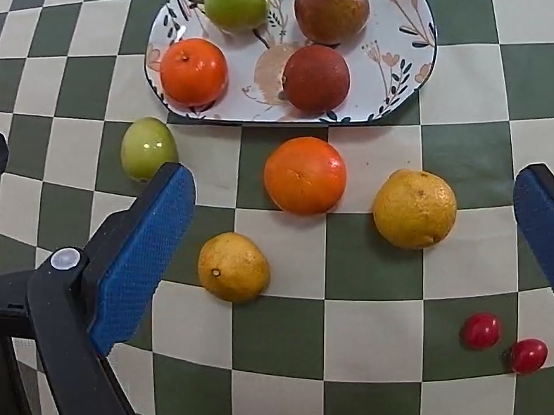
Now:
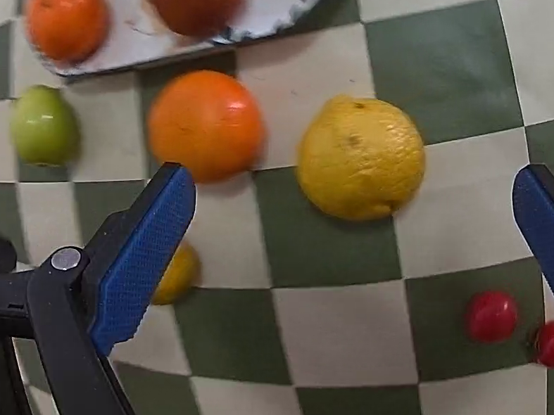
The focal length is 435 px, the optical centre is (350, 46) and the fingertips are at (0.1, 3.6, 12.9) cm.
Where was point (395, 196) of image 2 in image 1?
[438, 233]
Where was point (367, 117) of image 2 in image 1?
[428, 181]
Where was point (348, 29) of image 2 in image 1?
[410, 128]
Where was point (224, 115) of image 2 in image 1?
[327, 169]
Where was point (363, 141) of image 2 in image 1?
[425, 194]
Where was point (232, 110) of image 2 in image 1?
[333, 167]
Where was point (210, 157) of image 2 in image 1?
[314, 197]
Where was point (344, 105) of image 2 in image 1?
[412, 173]
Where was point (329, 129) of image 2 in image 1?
[404, 185]
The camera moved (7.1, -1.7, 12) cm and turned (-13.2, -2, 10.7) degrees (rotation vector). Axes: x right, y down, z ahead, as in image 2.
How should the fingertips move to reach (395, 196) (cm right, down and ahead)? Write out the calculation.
Same point in image 1: (438, 233)
Lens distortion: too large to triangulate
Estimated depth ≈ 18.7 cm
Right of the camera ≈ 2.0 cm
Down from the camera ≈ 6.8 cm
From the fingertips = (right, down, depth) - fingertips = (2.0, 6.8, 18.7) - (0.1, 3.6, 12.9) = (1.9, 3.2, 5.8) cm
If I closed now, would that point be between the fingertips? no
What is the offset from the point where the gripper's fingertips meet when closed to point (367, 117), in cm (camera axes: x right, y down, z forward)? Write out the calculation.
Same point in image 1: (428, 181)
Lens distortion: too large to triangulate
Estimated depth ≈ 19.4 cm
Right of the camera = (x - centre x) * depth / focal length = (367 - 350) * 19.4 / 435 = 0.8 cm
Down from the camera = (y - centre y) * depth / focal length = (117 - 46) * 19.4 / 435 = 3.2 cm
From the fingertips = (right, down, depth) - fingertips = (0.8, 3.2, 19.4) - (0.1, 3.6, 12.9) = (0.7, -0.4, 6.5) cm
If I closed now, would that point be between the fingertips? no
